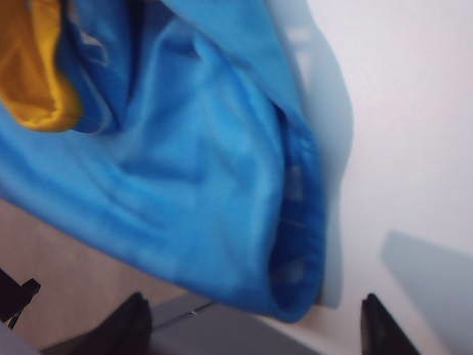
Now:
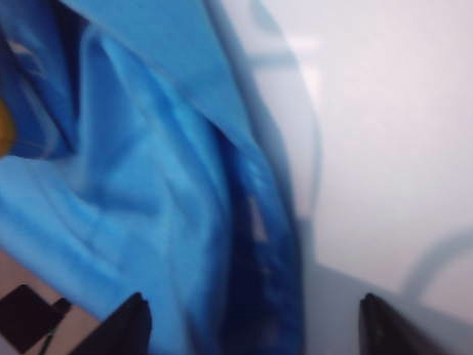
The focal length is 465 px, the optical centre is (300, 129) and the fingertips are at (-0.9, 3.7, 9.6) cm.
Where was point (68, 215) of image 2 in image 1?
[107, 184]
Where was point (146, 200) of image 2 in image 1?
[190, 170]
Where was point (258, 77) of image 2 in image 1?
[303, 72]
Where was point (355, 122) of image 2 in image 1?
[378, 113]
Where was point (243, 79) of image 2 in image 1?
[296, 74]
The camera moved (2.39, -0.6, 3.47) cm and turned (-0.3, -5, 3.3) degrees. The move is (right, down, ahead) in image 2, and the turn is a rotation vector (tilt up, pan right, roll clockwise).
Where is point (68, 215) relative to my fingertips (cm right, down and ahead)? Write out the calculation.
Same point in image 1: (107, 184)
Lens distortion: small
With the camera's turn undone = (107, 184) rotated by (0.3, 5, -3.3) degrees = (156, 189)
Shift in x = 156 - 68 = 88 px
Pixels from centre = 156 - 300 = -144 px
Depth = (focal length · move right - pixels from centre · move ahead) / shift = (465 · 2.39 - (-144) · 3.47) / 88 = (1111.35 - (-499.68)) / 88 = 1611.03 / 88 = 18.3 cm
Right of the camera = (x - centre x) · depth / focal length = (68 - 300) · 18.3 / 465 = -9.1 cm
Down from the camera = (y - centre y) · depth / focal length = (215 - 129) · 18.3 / 465 = 3.4 cm
Offset = (right, down, depth) - fingertips = (-9.1, 3.4, 18.3) - (-0.9, 3.7, 9.6) = (-8.2, -0.3, 8.7) cm
If I closed now, would that point be between the fingertips? no
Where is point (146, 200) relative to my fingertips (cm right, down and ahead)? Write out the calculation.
Same point in image 1: (190, 170)
Lens distortion: small
With the camera's turn undone = (190, 170) rotated by (0.3, 5, -3.3) degrees = (235, 172)
Shift in x = 235 - 146 = 89 px
Pixels from centre = 235 - 300 = -65 px
Depth = (focal length · move right - pixels from centre · move ahead) / shift = (465 · 2.39 - (-65) · 3.47) / 89 = (1111.35 - (-225.55)) / 89 = 1336.9 / 89 = 15.0 cm
Right of the camera = (x - centre x) · depth / focal length = (146 - 300) · 15.0 / 465 = -5.0 cm
Down from the camera = (y - centre y) · depth / focal length = (200 - 129) · 15.0 / 465 = 2.3 cm
Offset = (right, down, depth) - fingertips = (-5.0, 2.3, 15.0) - (-0.9, 3.7, 9.6) = (-4.1, -1.4, 5.4) cm
If I closed now, would that point be between the fingertips? no
